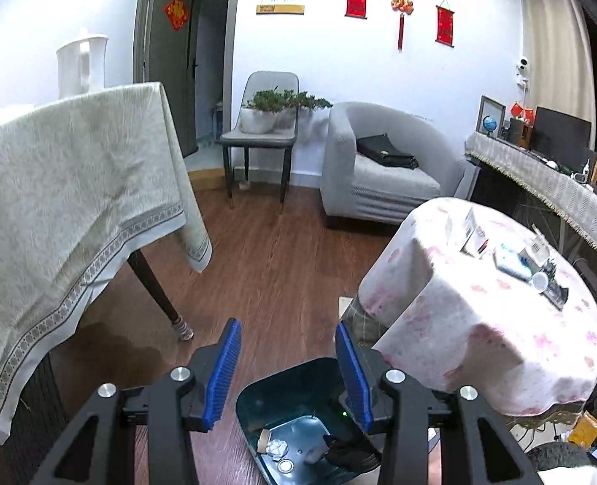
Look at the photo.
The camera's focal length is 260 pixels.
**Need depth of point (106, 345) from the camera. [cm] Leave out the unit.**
64.4

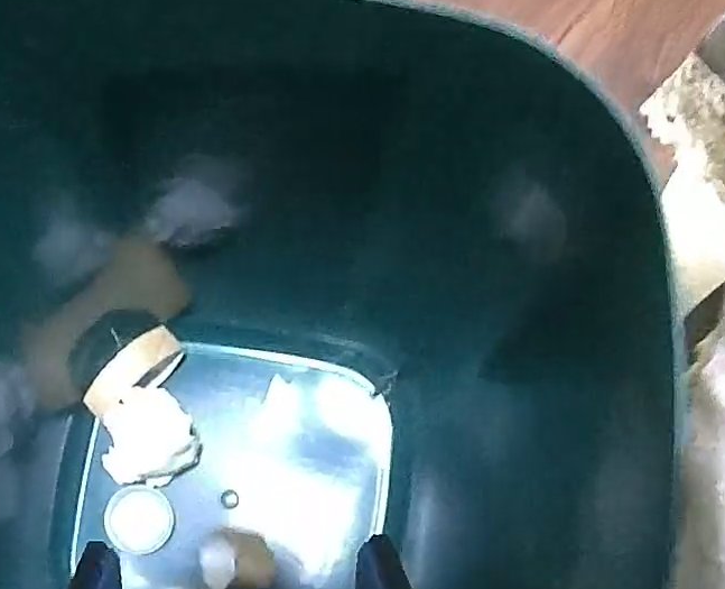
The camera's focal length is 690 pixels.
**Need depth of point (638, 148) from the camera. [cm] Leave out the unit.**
15.4

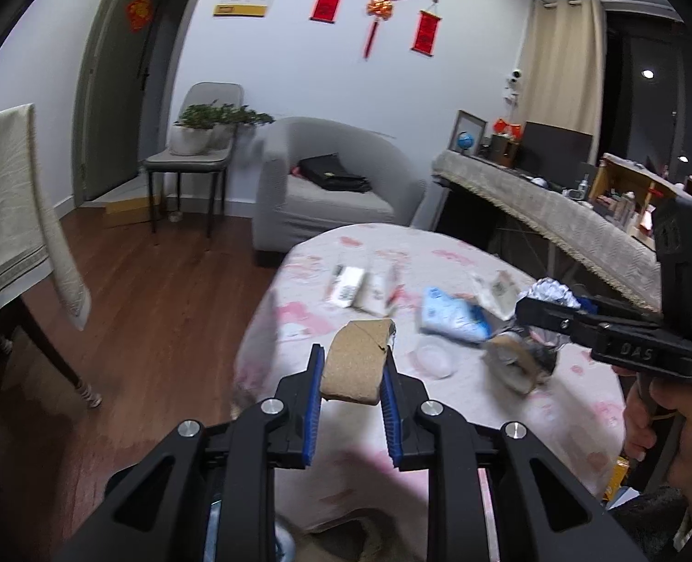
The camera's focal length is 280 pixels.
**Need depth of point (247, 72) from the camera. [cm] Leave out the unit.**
119.8

